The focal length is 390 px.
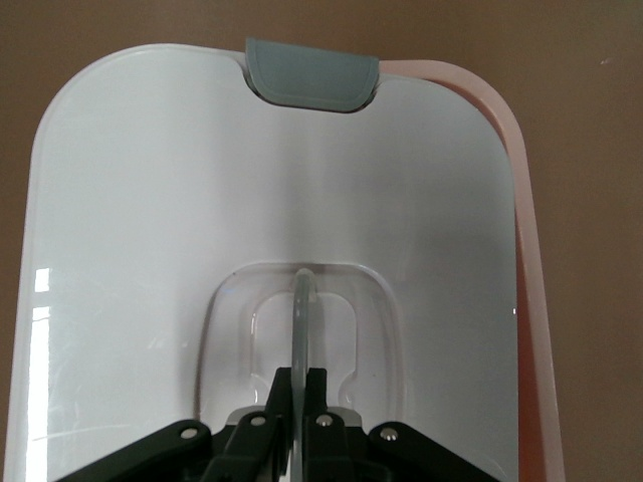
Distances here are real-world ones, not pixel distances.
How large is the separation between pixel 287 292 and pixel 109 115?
0.12 m

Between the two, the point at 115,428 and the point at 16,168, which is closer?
the point at 115,428

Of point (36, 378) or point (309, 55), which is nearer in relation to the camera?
point (36, 378)

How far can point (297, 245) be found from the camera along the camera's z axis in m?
0.21

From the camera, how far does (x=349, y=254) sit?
0.21 metres

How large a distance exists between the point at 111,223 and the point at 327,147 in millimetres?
114

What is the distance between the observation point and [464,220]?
0.690ft

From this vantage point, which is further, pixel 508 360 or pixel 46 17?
pixel 46 17

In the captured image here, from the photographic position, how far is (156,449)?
10.2cm

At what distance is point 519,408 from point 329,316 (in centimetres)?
12.9

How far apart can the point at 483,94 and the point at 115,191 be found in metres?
0.21

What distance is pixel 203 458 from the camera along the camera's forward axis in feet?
0.35

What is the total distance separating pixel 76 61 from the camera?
0.34m

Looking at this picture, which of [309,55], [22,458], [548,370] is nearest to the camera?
[22,458]

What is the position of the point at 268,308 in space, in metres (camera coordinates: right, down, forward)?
(-0.029, 0.033, 0.202)

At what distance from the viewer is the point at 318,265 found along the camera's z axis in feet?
0.68

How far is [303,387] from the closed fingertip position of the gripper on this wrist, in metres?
0.02

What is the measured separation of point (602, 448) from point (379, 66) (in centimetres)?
41.5

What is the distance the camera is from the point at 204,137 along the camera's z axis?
19.6 centimetres

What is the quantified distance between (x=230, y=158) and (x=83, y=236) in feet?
0.26

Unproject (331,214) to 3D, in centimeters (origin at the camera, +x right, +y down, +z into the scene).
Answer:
(0.3, -1.6, 20.7)

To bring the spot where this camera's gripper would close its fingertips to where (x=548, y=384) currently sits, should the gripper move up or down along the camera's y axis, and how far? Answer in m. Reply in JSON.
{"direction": "down", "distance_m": 0.020}

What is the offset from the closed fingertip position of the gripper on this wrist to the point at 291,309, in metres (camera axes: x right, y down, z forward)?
(-0.007, -0.029, 0.037)

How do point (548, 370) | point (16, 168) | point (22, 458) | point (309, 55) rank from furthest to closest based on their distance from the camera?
point (16, 168) > point (548, 370) > point (309, 55) > point (22, 458)

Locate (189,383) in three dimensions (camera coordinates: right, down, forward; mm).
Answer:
(-66, 67, 190)

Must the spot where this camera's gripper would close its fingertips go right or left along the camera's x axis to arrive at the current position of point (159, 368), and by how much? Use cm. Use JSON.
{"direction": "left", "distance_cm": 6.9}

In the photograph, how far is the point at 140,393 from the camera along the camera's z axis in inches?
7.16
